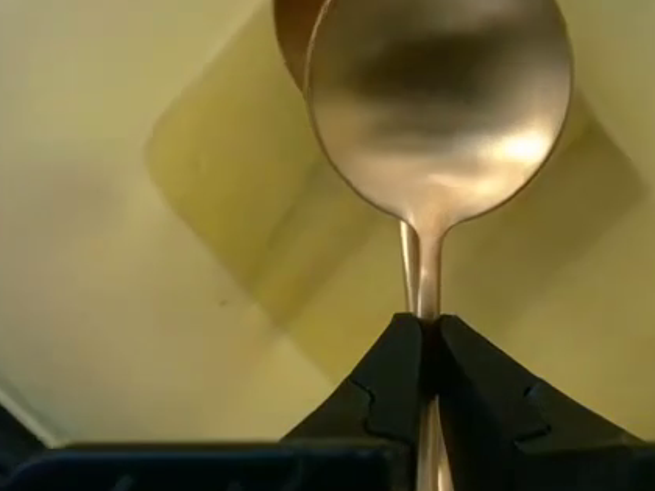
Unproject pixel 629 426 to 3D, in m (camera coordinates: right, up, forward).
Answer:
(0.089, -0.053, 0.139)

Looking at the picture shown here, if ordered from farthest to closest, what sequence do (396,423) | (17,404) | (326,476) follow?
1. (17,404)
2. (396,423)
3. (326,476)

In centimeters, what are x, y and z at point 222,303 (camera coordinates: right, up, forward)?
(-3.3, -1.8, 16.4)

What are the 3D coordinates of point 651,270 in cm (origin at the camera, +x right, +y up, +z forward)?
(8.3, -0.6, 12.1)

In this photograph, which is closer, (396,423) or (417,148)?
(396,423)

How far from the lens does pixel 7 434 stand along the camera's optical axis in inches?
7.65

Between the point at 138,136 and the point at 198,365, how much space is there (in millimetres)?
77

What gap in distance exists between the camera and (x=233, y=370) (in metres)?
0.173

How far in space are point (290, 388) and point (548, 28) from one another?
0.130 m

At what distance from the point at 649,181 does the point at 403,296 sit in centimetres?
7.1

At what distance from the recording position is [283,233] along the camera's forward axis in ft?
0.486

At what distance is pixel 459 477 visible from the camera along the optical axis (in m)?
0.080

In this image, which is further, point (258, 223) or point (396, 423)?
point (258, 223)

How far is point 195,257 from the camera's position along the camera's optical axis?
16.0 centimetres

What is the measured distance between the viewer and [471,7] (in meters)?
0.089

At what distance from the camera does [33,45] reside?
0.490ft

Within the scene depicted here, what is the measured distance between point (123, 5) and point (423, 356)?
0.391ft

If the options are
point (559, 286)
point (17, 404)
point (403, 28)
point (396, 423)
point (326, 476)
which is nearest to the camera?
point (326, 476)

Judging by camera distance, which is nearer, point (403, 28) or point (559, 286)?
point (403, 28)

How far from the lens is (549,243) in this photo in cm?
12.7

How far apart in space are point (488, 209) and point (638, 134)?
4.6 cm

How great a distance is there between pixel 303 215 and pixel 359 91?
0.173 ft

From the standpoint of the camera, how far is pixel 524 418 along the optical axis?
61mm
